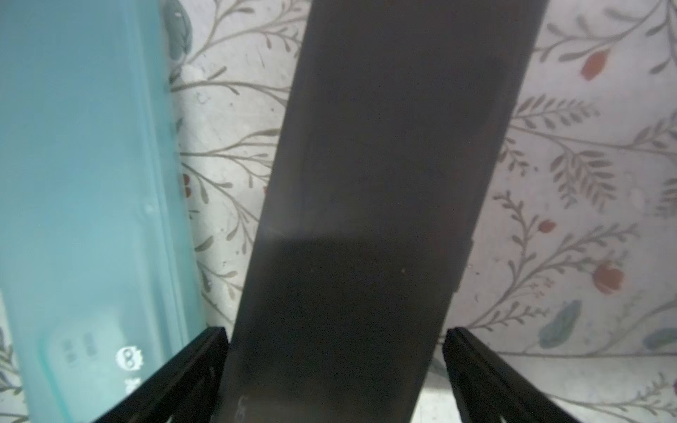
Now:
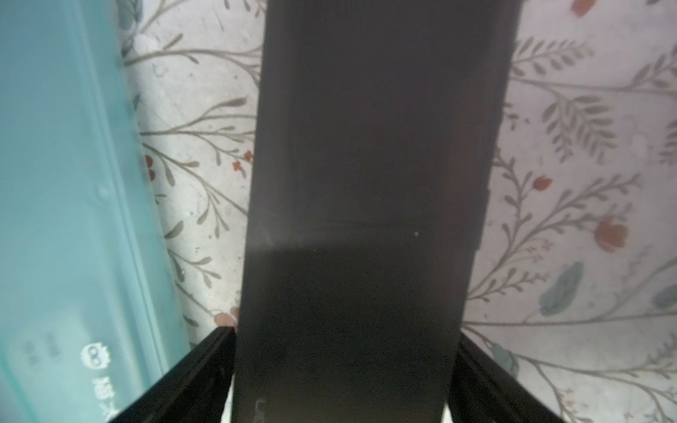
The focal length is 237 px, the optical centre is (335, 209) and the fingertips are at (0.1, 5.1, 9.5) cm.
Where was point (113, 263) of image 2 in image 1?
[150, 272]
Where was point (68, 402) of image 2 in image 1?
[100, 399]
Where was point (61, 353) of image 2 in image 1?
[97, 353]
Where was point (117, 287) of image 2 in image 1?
[153, 295]
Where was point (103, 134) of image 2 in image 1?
[151, 155]
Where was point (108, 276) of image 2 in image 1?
[145, 284]
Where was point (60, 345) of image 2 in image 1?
[97, 346]
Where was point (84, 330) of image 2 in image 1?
[120, 333]
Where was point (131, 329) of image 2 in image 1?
[163, 335]
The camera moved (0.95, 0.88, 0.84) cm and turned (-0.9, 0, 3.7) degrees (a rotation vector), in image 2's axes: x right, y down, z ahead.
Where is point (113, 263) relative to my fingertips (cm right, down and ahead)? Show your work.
Same point in image 1: (150, 272)
Lens distortion: small
Without the rotation = (150, 272) rotated by (0.9, 0, -3.7) degrees = (155, 280)
Shift in x = 155 − 113 = 42 px
Pixels from centre = 155 − 335 = -180 px
Depth = (focal length × move right − pixels from centre × move ahead) / shift = (237 × 0.95 − (-180) × 0.84) / 42 = (225.15 − (-151.2)) / 42 = 376.35 / 42 = 9.0 cm
Right of the camera = (x − centre x) × depth / focal length = (113 − 335) × 9.0 / 237 = -8.4 cm
Down from the camera = (y − centre y) × depth / focal length = (263 − 209) × 9.0 / 237 = 2.1 cm
From the fingertips = (right, down, depth) − fingertips = (-8.4, 2.1, 9.0) − (0.1, 5.1, 9.5) = (-8.5, -3.0, -0.5) cm
Would closing now pinch that exact spot? no
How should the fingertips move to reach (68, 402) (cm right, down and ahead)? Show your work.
Same point in image 1: (100, 399)
Lens distortion: small
Without the rotation = (100, 399) rotated by (0.9, 0, -3.7) degrees = (115, 407)
Shift in x = 115 − 68 = 47 px
Pixels from centre = 115 − 335 = -220 px
Depth = (focal length × move right − pixels from centre × move ahead) / shift = (237 × 0.95 − (-220) × 0.84) / 47 = (225.15 − (-184.8)) / 47 = 409.95 / 47 = 8.7 cm
Right of the camera ≈ -9.8 cm
Down from the camera ≈ 6.7 cm
From the fingertips = (right, down, depth) − fingertips = (-9.8, 6.7, 8.7) − (0.1, 5.1, 9.5) = (-9.9, 1.6, -0.8) cm
Would closing now pinch that exact spot? no
